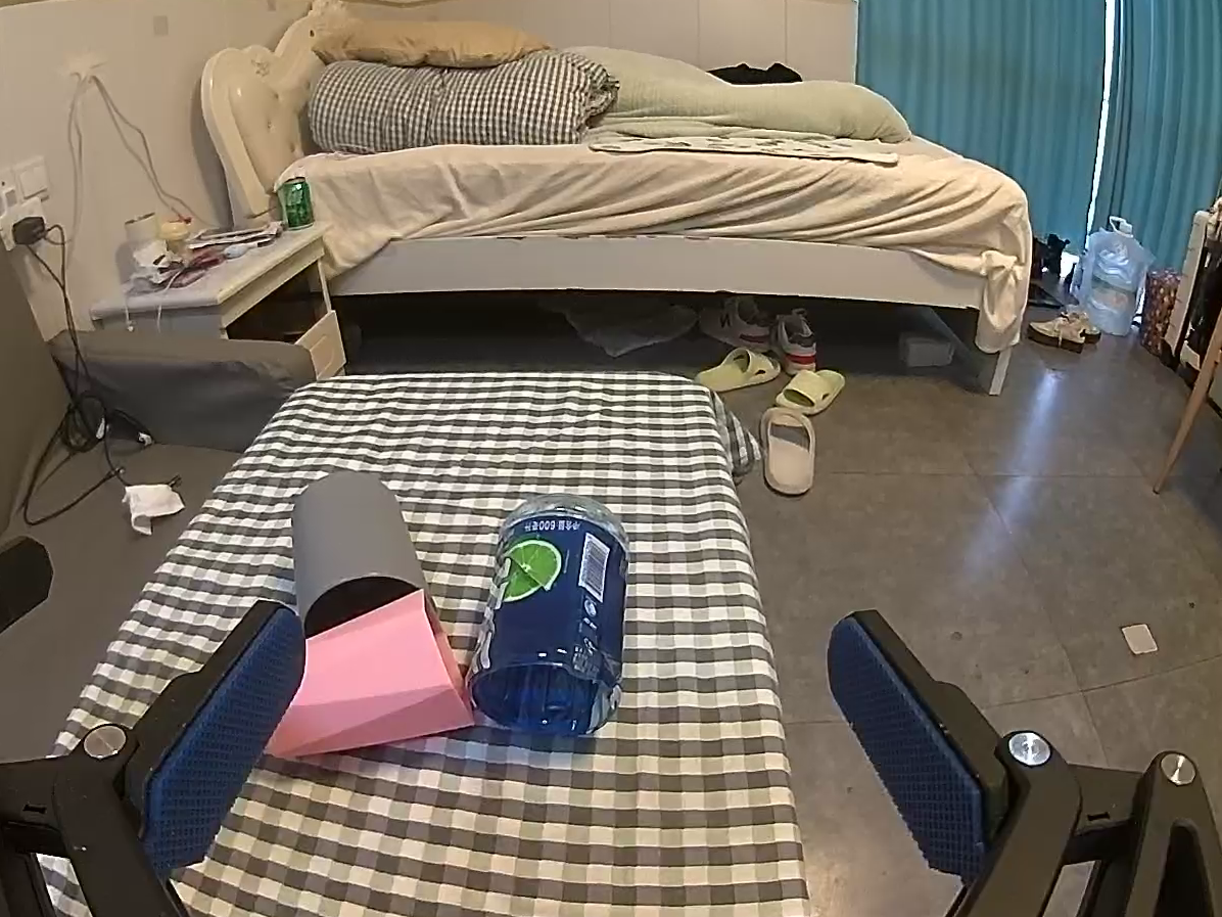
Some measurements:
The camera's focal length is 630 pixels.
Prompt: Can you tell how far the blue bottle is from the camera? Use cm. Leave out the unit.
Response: 26.4

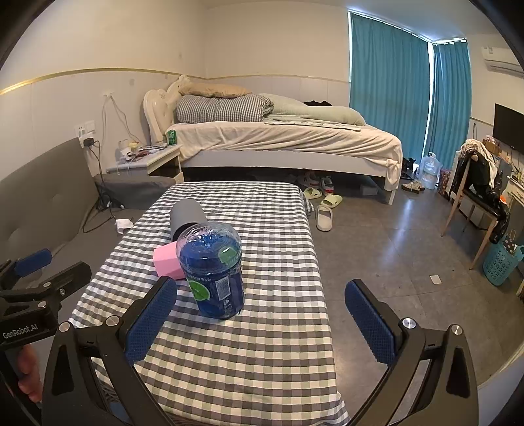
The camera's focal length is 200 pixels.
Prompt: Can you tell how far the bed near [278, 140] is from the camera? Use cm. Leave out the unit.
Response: 142.7

